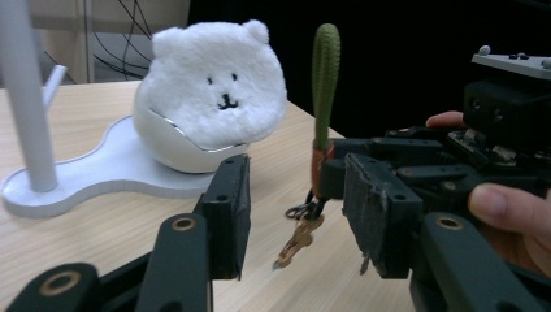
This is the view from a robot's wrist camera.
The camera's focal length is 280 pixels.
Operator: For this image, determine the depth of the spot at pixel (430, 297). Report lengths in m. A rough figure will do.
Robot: about 0.06 metres
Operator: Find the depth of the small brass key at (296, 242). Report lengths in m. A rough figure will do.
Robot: about 0.20 metres
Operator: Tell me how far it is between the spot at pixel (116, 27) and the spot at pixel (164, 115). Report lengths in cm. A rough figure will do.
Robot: about 155 centimetres
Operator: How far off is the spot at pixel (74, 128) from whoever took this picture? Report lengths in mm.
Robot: about 347 millimetres
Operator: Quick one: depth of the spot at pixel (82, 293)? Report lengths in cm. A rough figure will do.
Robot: about 5 centimetres
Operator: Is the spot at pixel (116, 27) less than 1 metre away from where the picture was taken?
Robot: no
